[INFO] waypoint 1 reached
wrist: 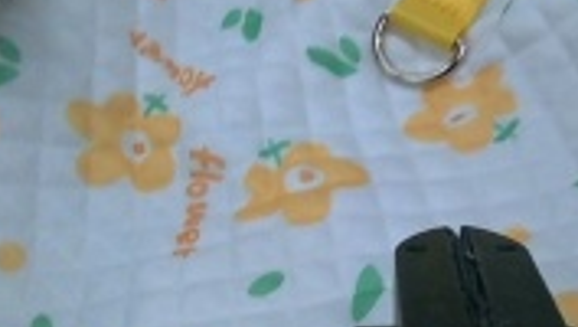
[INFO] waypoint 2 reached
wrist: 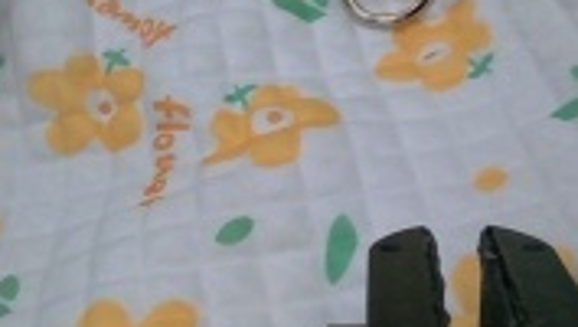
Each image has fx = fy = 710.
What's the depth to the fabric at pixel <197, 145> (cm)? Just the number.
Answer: 16.3
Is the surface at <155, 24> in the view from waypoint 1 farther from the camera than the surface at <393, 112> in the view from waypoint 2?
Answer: yes
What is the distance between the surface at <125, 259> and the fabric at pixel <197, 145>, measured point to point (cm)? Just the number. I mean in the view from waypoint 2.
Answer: 3.2
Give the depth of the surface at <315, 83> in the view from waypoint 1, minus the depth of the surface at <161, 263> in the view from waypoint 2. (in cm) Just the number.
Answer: 4.4
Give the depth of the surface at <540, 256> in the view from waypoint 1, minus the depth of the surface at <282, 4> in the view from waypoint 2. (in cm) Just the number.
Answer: -4.1
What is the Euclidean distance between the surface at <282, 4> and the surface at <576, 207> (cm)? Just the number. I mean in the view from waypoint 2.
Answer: 9.1
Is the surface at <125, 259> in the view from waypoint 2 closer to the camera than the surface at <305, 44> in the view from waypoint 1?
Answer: yes
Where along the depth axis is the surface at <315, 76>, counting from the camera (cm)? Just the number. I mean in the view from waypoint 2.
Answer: 17.3
